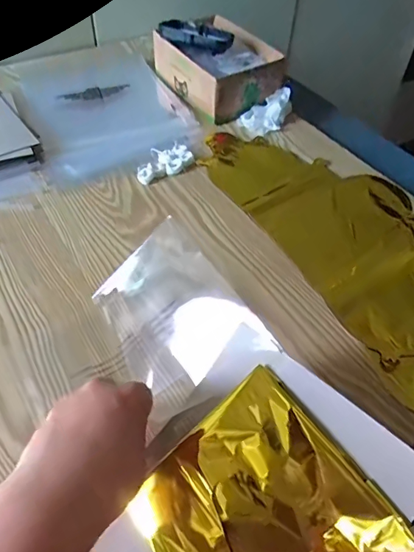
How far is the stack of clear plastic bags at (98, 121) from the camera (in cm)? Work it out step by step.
Edge pixels: (45, 167), (195, 116)
Physical size ≈ 23.6 cm
Size in the image = √((195 − 45)² + (167 − 116)²) = 158 px
Focal length ≈ 440 px
Depth = focal length × physical size / size in the image = 440 × 23.6 / 158 = 65.7 cm
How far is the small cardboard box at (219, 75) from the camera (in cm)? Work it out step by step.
Edge pixels: (154, 29), (258, 103)
Physical size ≈ 19.3 cm
Size in the image = √((258 − 154)² + (103 − 29)²) = 128 px
Depth = focal length × physical size / size in the image = 440 × 19.3 / 128 = 66.3 cm
